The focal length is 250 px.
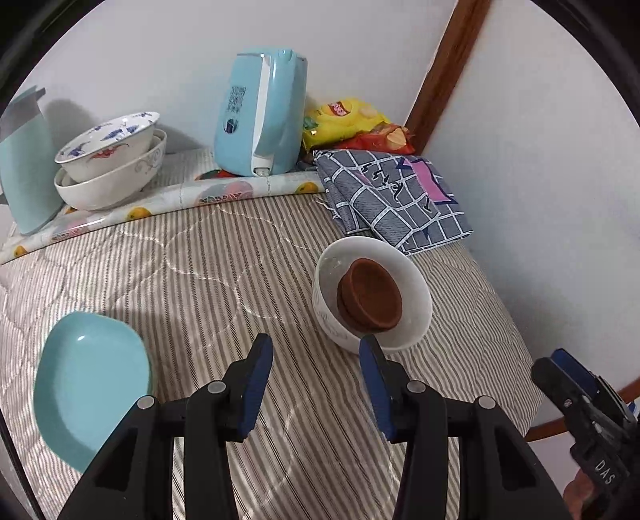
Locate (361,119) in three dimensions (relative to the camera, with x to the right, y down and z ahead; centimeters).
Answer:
(8.4, -29.5, 38.1)

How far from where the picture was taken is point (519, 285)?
1.341ft

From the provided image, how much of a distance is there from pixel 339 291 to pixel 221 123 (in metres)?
0.302

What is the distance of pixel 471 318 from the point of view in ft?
1.027

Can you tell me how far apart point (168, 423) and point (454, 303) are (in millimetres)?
360

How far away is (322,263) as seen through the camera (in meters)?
0.221

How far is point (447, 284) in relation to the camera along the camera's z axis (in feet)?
1.102

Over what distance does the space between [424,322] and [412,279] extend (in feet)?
0.170

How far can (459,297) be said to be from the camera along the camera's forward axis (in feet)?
1.079

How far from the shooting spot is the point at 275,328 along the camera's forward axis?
235mm

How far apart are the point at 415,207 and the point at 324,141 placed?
0.196 m

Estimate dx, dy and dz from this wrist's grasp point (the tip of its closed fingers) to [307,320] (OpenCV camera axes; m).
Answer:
(-0.008, 0.008, 0.118)

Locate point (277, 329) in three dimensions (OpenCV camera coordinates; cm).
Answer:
(-3.8, 5.0, 23.5)

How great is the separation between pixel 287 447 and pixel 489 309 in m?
0.367

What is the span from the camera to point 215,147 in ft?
1.096

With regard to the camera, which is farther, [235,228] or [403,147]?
[403,147]

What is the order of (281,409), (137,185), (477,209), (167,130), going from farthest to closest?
(477,209)
(167,130)
(137,185)
(281,409)

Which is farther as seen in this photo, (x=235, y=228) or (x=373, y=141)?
(x=373, y=141)

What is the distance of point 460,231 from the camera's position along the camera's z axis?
1.258 feet

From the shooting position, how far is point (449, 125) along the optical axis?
0.466 metres

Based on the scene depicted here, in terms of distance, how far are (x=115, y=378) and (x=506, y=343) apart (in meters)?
0.519

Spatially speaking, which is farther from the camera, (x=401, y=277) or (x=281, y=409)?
(x=401, y=277)

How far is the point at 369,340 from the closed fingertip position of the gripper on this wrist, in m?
0.033

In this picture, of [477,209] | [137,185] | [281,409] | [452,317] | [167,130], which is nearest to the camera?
[281,409]

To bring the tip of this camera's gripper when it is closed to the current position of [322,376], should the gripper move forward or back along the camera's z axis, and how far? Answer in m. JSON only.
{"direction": "forward", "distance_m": 0.088}

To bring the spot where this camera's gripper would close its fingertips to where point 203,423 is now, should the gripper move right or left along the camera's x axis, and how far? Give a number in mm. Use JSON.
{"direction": "left", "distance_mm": 33}

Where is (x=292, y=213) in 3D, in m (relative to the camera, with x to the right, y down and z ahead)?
(-0.033, -0.092, 0.335)
